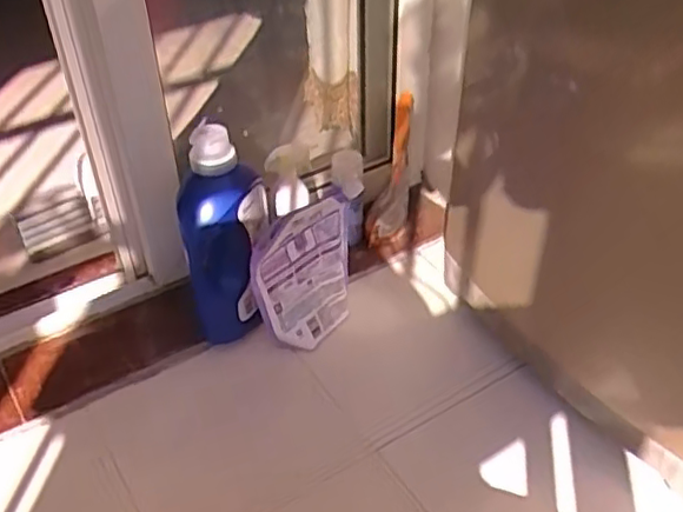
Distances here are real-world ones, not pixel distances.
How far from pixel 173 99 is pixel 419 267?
72.8 centimetres

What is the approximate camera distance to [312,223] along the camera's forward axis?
1.059 m

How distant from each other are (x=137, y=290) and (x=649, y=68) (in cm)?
86.0

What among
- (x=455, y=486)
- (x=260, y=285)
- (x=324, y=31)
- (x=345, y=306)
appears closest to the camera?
(x=455, y=486)

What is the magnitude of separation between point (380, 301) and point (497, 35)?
0.451 metres

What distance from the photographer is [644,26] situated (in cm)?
103.7

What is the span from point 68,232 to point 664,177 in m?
0.993

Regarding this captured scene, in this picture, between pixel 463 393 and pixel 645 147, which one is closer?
pixel 463 393

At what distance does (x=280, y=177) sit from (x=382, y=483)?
1.543 feet

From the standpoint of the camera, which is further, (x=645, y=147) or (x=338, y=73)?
(x=338, y=73)

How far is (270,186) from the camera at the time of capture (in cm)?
112.5

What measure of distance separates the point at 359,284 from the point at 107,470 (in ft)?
1.573

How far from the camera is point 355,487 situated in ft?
3.151

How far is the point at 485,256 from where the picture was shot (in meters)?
1.044

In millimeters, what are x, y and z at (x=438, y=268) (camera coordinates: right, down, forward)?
(164, 22, 1257)

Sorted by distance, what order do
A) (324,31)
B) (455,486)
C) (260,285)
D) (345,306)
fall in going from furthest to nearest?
1. (324,31)
2. (345,306)
3. (260,285)
4. (455,486)

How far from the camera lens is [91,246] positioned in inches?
49.37

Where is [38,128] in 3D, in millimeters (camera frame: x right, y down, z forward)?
(-628, -263, 1539)

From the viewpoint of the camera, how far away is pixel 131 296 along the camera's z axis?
1.187 m

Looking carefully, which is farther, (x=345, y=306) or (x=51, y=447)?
(x=345, y=306)

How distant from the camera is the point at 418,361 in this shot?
1126 mm

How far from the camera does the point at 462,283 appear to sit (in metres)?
1.166

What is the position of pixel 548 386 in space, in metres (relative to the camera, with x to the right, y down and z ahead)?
(0.293, 0.185, 1.052)
